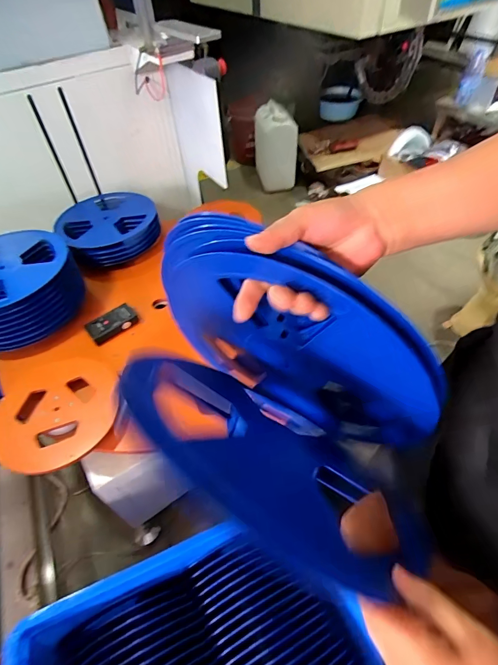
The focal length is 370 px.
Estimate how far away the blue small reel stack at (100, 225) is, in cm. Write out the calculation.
Edge pixels: (53, 229), (160, 229)
Actual size: about 35.6 cm
Size in pixels = 160 - 53 = 107 px
Distance = focal length * actual size / size in pixels = 370 * 35.6 / 107 = 123.1 cm
